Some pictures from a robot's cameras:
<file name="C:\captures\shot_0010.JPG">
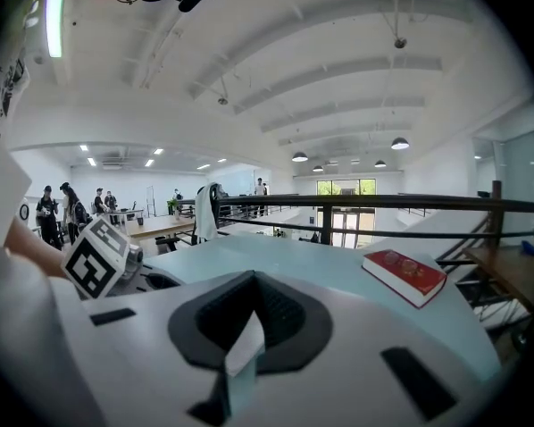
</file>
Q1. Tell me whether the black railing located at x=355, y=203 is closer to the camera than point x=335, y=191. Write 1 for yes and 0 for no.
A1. 1

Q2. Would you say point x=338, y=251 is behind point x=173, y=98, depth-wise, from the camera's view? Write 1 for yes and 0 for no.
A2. 0

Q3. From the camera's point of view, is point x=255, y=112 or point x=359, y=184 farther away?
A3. Depth comparison of point x=359, y=184 and point x=255, y=112: the farther is point x=359, y=184.

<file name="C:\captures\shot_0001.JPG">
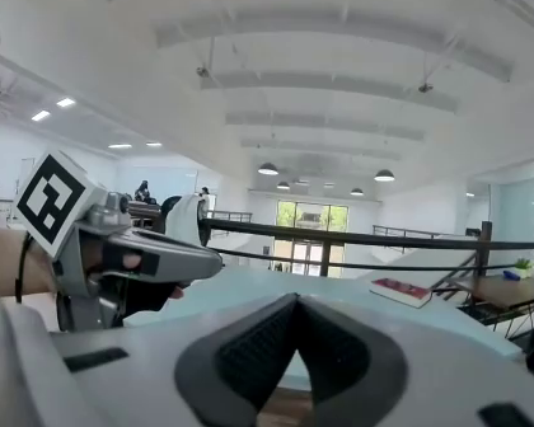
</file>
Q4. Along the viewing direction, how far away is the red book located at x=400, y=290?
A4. The z-distance from the camera to the red book located at x=400, y=290 is 0.74 m.

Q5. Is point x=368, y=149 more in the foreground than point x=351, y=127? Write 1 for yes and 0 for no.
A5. 0

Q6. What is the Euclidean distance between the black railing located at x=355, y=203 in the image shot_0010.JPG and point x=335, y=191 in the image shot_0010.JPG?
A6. The actual distance between the black railing located at x=355, y=203 in the image shot_0010.JPG and point x=335, y=191 in the image shot_0010.JPG is close to 5.75 m.

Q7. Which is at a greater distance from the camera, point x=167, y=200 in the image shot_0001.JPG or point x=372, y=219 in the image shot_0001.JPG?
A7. Ranking point x=167, y=200 in the image shot_0001.JPG and point x=372, y=219 in the image shot_0001.JPG by depth, the farther comes out as point x=372, y=219 in the image shot_0001.JPG.

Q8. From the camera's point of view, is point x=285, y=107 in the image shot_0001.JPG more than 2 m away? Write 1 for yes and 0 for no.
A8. 1

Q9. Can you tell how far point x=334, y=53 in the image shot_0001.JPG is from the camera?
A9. The depth of point x=334, y=53 in the image shot_0001.JPG is 2.45 m.

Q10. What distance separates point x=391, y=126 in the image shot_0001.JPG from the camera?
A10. The estimated depth of point x=391, y=126 in the image shot_0001.JPG from the camera is 4.13 m.

